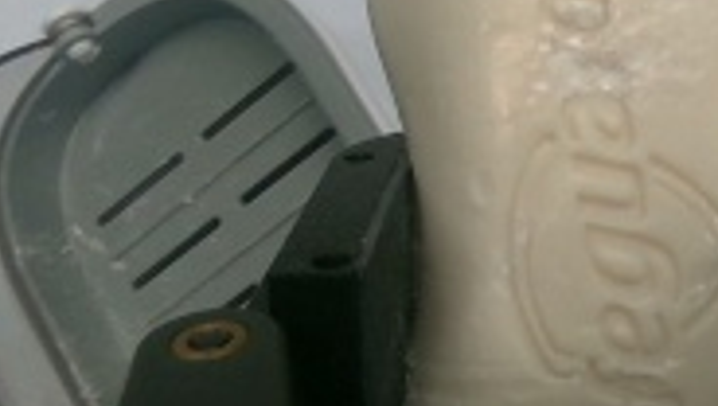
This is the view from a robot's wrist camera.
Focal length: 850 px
Operator: What's the depth to the spot at <353, 64> in cm?
Robot: 21.7 centimeters.
Operator: Which object lies further away from the lens, the spot at <95, 204> or the spot at <700, 271>?
Robot: The spot at <95, 204>.
Operator: Would you say the spot at <259, 368> sits under 3.5 centimeters away from the camera? Yes or no?
Robot: No.
Operator: Report the depth value at the spot at <622, 48>. Measure in cm.
Robot: 6.9 centimeters.
Operator: Distance of the spot at <318, 87> from the lens in cm?
Robot: 16.1 centimeters.
Operator: In three-dimensional space, how far apart are the spot at <91, 224> and the spot at <318, 87> in cm?
Robot: 6.6 centimeters.
Operator: I'd like the distance from the camera to the spot at <91, 224>. Measure in cm.
Robot: 19.6 centimeters.
Operator: Distance, the spot at <259, 368> to the spot at <700, 271> in cm?
Robot: 3.7 centimeters.
